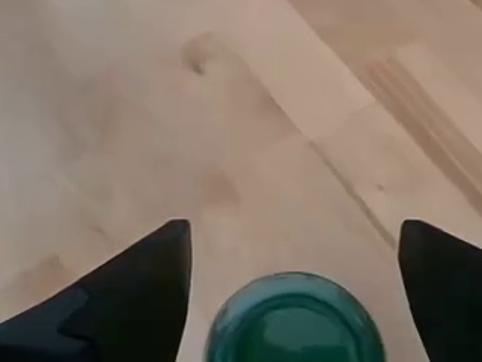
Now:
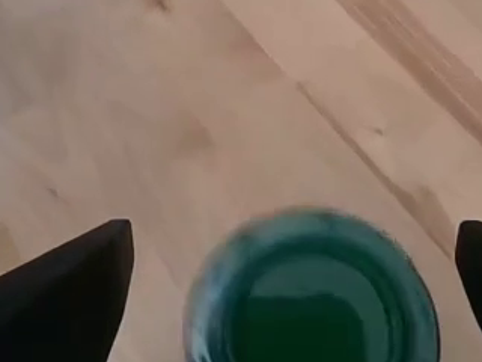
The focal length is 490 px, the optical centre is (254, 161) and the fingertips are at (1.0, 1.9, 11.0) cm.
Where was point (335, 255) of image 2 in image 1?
[313, 308]
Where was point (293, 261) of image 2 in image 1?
[284, 310]
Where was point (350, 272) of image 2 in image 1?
[323, 321]
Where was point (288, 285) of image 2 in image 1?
[279, 329]
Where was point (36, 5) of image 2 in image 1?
[92, 66]
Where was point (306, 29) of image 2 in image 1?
[321, 93]
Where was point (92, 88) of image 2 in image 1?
[136, 140]
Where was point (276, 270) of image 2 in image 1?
[271, 317]
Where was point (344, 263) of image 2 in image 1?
[319, 314]
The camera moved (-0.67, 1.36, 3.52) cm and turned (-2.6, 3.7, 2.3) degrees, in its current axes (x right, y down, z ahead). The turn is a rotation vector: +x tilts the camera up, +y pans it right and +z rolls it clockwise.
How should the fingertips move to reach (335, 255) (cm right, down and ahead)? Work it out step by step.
Match in image 1: (313, 308)
Lens distortion: small
Corrected for the turn = (313, 308) rotated by (2.6, -3.7, -2.3) degrees = (286, 281)
Shift in x = 286 - 335 = -49 px
Pixels from centre = 286 - 254 = 32 px
Depth = (focal length × move right - pixels from centre × move ahead) / shift = (490 × (-0.67) - 32 × 3.52) / (-49) = (-328.3 - 112.64) / (-49) = -440.94 / (-49) = 9.0 cm
Right of the camera = (x - centre x) × depth / focal length = (335 - 254) × 9.0 / 490 = 1.5 cm
Down from the camera = (y - centre y) × depth / focal length = (255 - 161) × 9.0 / 490 = 1.7 cm
From the fingertips = (right, down, depth) - fingertips = (1.5, 1.7, 9.0) - (1.0, 1.9, 11.0) = (0.5, -0.2, -2.0) cm
Would the fingertips close on that exact spot? yes
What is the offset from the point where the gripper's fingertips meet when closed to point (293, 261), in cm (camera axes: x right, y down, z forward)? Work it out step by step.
Match in image 1: (284, 310)
Lens distortion: small
Corrected for the turn = (284, 310) rotated by (2.6, -3.7, -2.3) degrees = (258, 285)
Shift in x = 258 - 293 = -35 px
Pixels from centre = 258 - 254 = 4 px
Depth = (focal length × move right - pixels from centre × move ahead) / shift = (490 × (-0.67) - 4 × 3.52) / (-35) = (-328.3 - 14.08) / (-35) = -342.38 / (-35) = 9.8 cm
Right of the camera = (x - centre x) × depth / focal length = (293 - 254) × 9.8 / 490 = 0.8 cm
Down from the camera = (y - centre y) × depth / focal length = (261 - 161) × 9.8 / 490 = 2.0 cm
From the fingertips = (right, down, depth) - fingertips = (0.8, 2.0, 9.8) - (1.0, 1.9, 11.0) = (-0.2, 0.1, -1.2) cm
Would the fingertips close on that exact spot? yes
